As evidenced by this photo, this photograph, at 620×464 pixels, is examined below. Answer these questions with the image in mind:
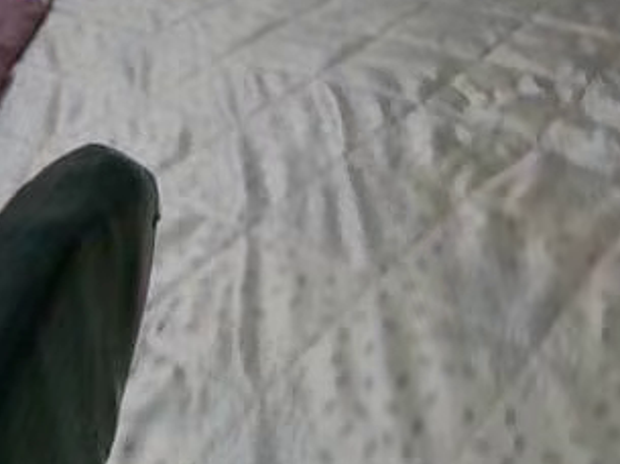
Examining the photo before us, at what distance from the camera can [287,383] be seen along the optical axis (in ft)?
1.360

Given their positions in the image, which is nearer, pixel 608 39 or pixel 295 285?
pixel 295 285

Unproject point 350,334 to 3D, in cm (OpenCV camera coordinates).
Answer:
(2.1, 5.2, 43.8)

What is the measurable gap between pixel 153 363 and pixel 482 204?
22.3 cm

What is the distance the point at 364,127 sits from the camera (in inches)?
23.74

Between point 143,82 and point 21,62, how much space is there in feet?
0.420

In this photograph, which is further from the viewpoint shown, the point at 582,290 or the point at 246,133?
the point at 246,133

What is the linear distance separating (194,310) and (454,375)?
0.475ft

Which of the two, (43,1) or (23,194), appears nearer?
(23,194)

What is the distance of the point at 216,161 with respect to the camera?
1.900ft

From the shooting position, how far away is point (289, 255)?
1.616 feet

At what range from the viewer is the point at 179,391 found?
0.416 metres

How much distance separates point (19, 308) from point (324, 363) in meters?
0.363

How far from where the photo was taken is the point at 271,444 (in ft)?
1.270

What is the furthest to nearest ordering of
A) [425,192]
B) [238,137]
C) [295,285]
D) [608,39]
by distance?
[608,39], [238,137], [425,192], [295,285]

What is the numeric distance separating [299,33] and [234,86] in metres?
0.109

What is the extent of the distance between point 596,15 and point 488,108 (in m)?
0.211

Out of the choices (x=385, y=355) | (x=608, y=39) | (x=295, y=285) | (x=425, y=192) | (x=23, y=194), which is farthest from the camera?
(x=608, y=39)

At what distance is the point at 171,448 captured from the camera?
15.32 inches

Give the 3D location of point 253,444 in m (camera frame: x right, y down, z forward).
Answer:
(-0.025, 0.095, 0.388)

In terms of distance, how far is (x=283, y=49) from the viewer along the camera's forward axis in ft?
2.348

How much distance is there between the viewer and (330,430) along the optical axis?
39.0 cm

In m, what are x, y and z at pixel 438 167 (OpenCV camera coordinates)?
(0.086, -0.044, 0.556)
